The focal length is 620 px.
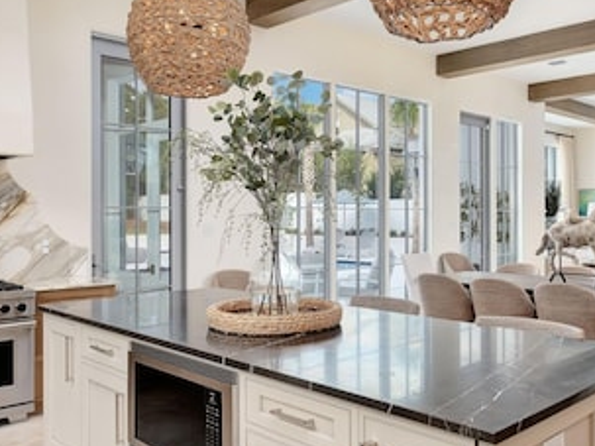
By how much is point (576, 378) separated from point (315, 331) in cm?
101

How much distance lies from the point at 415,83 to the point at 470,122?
1.39 m

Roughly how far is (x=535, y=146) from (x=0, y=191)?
294 inches

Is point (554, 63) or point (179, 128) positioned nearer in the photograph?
point (179, 128)

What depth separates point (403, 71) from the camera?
723 cm

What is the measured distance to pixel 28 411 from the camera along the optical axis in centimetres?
409

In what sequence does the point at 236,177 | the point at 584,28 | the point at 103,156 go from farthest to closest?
1. the point at 584,28
2. the point at 103,156
3. the point at 236,177

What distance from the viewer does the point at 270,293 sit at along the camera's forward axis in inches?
97.2

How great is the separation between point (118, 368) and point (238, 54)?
56.3 inches

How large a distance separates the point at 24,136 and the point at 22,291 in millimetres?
973

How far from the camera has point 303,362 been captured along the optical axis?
194 centimetres

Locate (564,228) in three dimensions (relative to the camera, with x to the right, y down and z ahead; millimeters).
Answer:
(2202, 49, 5015)

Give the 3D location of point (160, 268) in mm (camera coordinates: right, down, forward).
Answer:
(-1112, 370, 5182)

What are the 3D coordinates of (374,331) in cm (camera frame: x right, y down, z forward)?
(31, 43, 245)

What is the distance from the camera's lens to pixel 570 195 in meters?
12.6

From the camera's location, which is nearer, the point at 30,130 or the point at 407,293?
the point at 30,130

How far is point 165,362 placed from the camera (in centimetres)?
229

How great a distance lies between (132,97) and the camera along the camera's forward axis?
198 inches

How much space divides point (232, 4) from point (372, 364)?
1.69 metres

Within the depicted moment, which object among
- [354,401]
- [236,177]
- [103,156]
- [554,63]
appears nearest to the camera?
[354,401]

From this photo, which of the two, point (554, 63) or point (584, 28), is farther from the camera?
point (554, 63)

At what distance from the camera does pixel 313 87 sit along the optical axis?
21.0ft

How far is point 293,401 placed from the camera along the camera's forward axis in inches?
70.5
